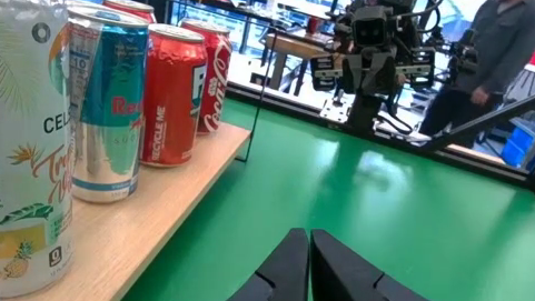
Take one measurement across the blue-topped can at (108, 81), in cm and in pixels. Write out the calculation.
Real size ≈ 13.9 cm
Edge pixels: (108, 8), (108, 201)
Size in pixels = 201 - 8 = 193 px
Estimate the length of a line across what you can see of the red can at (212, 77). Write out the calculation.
Real size ≈ 11.4 cm
Edge pixels: (204, 23), (219, 121)
Size in pixels = sqrt((219 - 204)^2 + (121 - 23)^2) = 99 px
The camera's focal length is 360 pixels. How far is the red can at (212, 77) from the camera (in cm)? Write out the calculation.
Depth = focal length * real size / size in pixels = 360 * 11.4 / 99 = 41.5 cm
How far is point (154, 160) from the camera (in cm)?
34.1
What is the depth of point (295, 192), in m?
0.460
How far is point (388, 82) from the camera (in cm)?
53.6
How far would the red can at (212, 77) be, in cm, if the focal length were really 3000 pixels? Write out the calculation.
Depth = focal length * real size / size in pixels = 3000 * 11.4 / 99 = 345.5 cm
